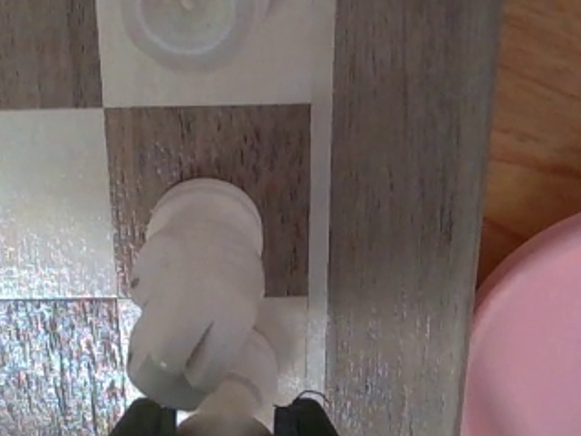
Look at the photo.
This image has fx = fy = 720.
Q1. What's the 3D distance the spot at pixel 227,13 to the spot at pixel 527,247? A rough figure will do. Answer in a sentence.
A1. Measured in 3D, the distance from the spot at pixel 227,13 to the spot at pixel 527,247 is 3 inches.

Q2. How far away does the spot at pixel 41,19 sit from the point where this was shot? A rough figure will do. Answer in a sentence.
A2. Relative to the camera, the spot at pixel 41,19 sits at a depth of 4 inches.

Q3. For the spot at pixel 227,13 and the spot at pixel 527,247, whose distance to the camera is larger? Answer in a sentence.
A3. Of the spot at pixel 227,13 and the spot at pixel 527,247, the one farther from the camera is the spot at pixel 527,247.

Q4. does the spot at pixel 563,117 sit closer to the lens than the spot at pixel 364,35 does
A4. no

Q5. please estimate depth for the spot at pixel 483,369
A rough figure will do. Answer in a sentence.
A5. From the lens, the spot at pixel 483,369 is about 6 inches away.

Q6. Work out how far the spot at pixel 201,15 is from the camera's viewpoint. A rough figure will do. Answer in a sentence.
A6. Judging by eye, the spot at pixel 201,15 is 3 inches from the camera.

